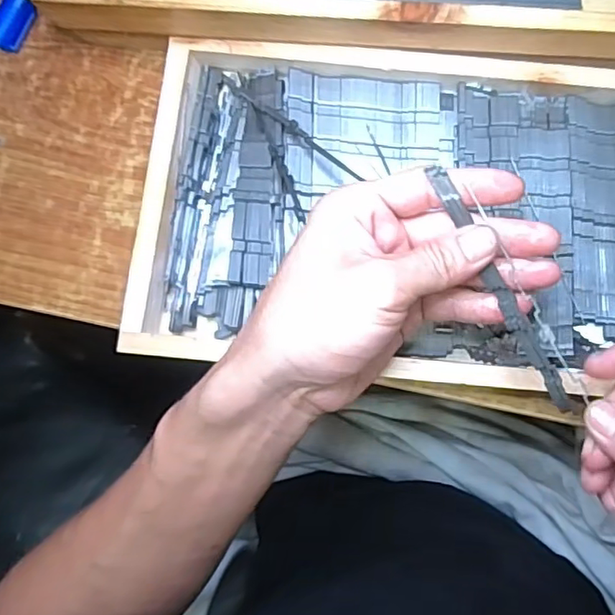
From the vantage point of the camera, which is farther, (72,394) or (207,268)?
(72,394)

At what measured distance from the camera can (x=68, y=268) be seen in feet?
1.303

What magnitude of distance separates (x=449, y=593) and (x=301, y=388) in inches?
8.02

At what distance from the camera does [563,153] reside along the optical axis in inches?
12.31

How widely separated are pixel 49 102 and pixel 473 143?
11.07 inches

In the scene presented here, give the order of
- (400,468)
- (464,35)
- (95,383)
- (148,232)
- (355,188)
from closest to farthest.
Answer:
(355,188) → (464,35) → (148,232) → (400,468) → (95,383)

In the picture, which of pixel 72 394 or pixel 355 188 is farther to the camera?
pixel 72 394

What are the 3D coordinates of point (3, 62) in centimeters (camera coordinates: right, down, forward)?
(-19.3, -16.5, 42.1)

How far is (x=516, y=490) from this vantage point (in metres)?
0.478

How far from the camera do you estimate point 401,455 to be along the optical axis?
52.3 centimetres

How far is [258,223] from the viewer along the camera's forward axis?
0.346 meters

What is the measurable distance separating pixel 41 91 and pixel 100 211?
0.093 m

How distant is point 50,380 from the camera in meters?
0.822

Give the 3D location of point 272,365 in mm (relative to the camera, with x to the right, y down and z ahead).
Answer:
(-11, 23, 240)

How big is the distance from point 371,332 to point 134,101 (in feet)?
0.862

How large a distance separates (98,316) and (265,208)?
0.130 m

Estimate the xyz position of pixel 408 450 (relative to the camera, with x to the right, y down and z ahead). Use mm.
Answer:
(101, 133, 523)

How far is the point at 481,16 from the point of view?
29.0cm

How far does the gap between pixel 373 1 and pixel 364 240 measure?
150 millimetres

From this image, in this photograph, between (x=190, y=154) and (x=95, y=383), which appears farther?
(x=95, y=383)

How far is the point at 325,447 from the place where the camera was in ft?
1.709

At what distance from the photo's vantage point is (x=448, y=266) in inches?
9.46

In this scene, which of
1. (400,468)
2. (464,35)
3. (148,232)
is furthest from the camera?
(400,468)
